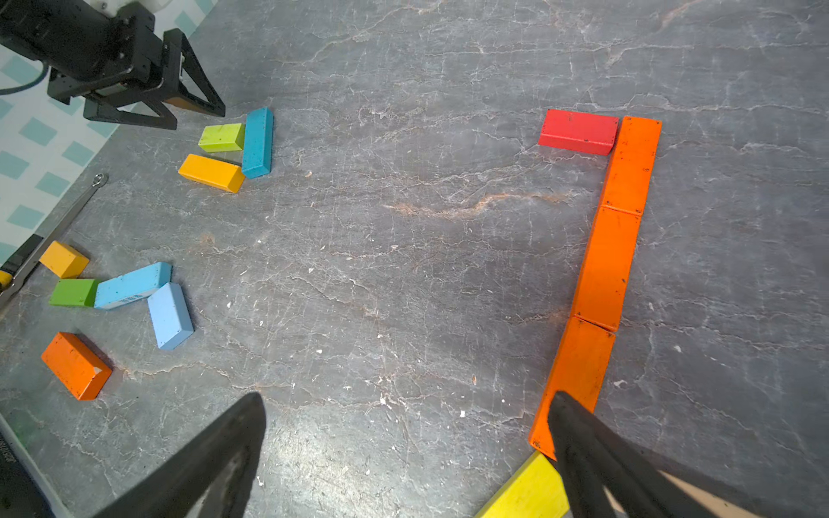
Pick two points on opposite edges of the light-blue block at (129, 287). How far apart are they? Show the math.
Physical span ≈ 9.1 cm
Opposite edges: (95, 300), (170, 273)
Apparent span = √((170 − 95)² + (300 − 273)²) = 80 px
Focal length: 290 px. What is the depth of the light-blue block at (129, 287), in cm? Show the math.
Depth = focal length × physical span / apparent span = 290 × 9.1 / 80 = 33.0 cm
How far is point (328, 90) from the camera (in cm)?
38.0
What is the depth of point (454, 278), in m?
0.259
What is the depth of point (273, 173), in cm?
35.3
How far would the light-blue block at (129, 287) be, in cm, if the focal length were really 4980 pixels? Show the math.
Depth = focal length × physical span / apparent span = 4980 × 9.1 / 80 = 566.5 cm
